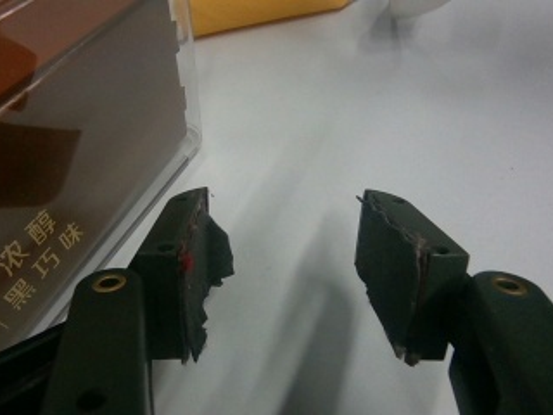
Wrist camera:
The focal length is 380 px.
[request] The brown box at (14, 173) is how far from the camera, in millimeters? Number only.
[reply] 72
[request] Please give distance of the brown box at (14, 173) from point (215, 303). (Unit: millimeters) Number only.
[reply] 64
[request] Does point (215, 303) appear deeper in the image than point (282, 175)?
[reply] No
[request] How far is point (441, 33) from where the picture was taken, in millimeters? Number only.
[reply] 204
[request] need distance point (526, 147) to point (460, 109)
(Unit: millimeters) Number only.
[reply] 30
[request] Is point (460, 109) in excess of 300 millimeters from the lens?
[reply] No
